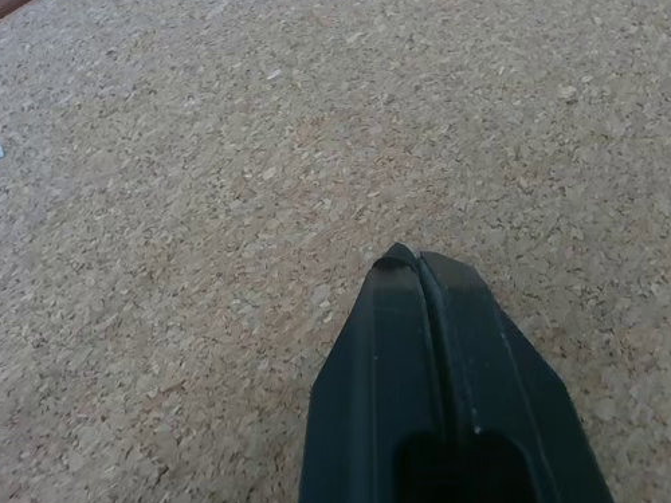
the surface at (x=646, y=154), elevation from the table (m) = 0.000
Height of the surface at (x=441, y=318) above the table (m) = 0.021
